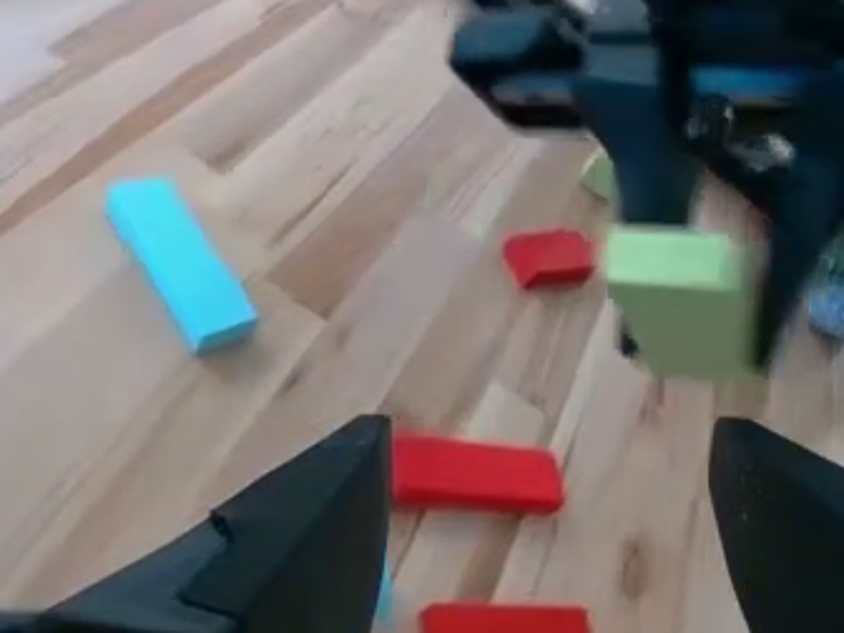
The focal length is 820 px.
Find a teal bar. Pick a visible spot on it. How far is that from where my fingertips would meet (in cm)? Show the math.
Where the fingertips would meet: at (568, 459), depth ≈ 11.0 cm
Teal bar: at (177, 257), depth ≈ 36.9 cm
Forward = object depth - fingertip depth = 36.9 - 11.0 = 25.9 cm
Right of the fingertips ≈ -15.3 cm
Down from the fingertips ≈ -4.6 cm
Distance = sqrt(forward^2 + right^2 + down^2) = sqrt(25.9^2 + (-15.3)^2 + (-4.6)^2) = 30.4 cm
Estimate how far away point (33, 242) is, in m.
0.35
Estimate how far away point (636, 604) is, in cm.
39.5
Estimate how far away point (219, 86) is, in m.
0.47
